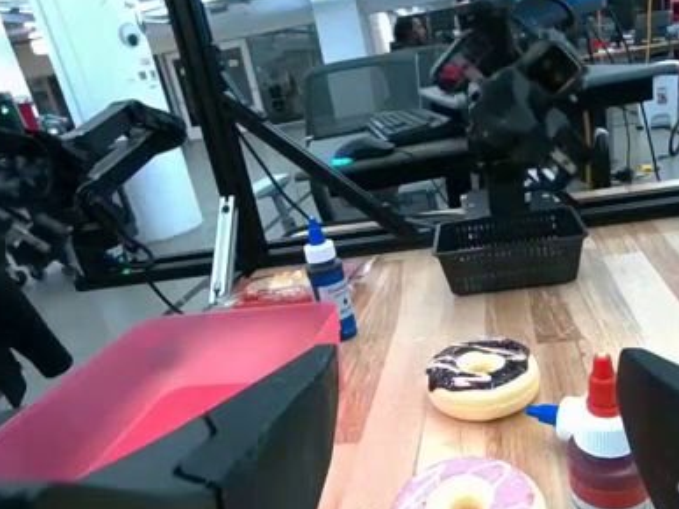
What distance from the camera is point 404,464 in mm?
362

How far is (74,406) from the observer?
44.6cm

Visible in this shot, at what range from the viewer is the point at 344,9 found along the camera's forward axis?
425.6cm

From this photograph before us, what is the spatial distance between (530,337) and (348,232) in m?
0.406

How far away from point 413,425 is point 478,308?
189mm

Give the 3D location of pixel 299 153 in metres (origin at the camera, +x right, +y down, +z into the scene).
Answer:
(-0.049, -0.130, 0.762)

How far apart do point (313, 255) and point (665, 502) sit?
0.460 metres

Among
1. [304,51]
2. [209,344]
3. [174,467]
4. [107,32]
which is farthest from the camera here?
[304,51]

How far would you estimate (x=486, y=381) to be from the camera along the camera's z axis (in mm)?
377

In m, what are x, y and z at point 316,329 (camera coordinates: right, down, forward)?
(-0.017, 0.061, 0.472)

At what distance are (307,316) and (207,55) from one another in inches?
16.67

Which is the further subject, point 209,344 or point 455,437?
point 209,344

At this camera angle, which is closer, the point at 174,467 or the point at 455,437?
the point at 174,467

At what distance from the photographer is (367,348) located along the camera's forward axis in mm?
529

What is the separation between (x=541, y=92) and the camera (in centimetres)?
52.5

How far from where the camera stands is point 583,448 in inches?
8.02

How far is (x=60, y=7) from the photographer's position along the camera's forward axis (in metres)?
2.498

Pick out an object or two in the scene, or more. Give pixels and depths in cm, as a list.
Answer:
- red bottle (607, 480): 19.8 cm
